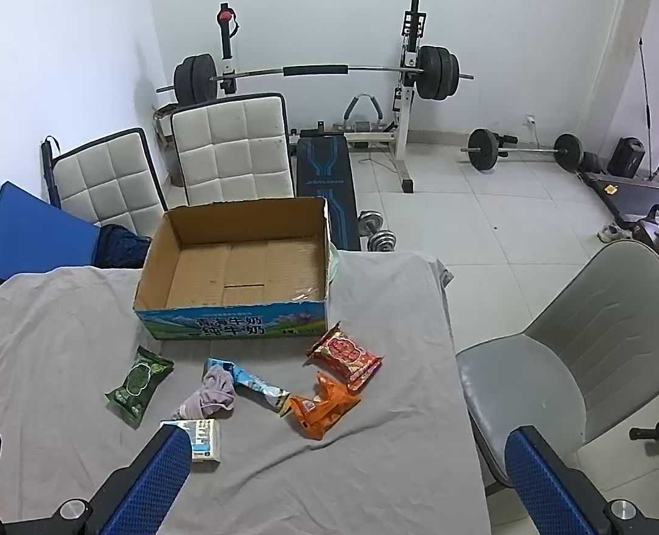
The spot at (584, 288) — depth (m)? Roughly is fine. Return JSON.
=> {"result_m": 0.81}
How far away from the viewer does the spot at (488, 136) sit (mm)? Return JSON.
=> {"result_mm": 2099}
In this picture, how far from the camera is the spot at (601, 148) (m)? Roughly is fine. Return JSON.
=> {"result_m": 2.25}
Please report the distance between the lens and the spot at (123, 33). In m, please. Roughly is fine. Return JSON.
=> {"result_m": 1.39}
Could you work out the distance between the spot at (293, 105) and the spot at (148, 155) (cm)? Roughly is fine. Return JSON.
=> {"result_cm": 127}
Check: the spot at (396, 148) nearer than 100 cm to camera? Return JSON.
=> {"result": false}
